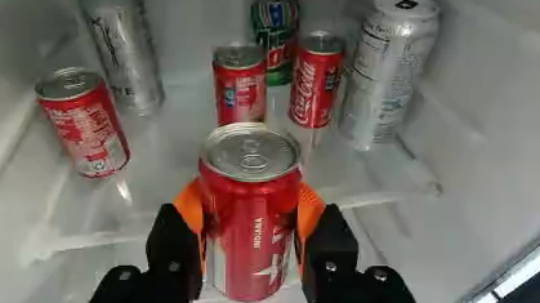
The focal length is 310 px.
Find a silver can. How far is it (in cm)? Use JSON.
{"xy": [397, 36], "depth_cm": 26.0}
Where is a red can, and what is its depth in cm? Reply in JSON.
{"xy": [74, 97], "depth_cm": 26.4}
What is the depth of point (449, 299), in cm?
32.3
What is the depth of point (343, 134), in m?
0.360
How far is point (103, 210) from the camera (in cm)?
32.1
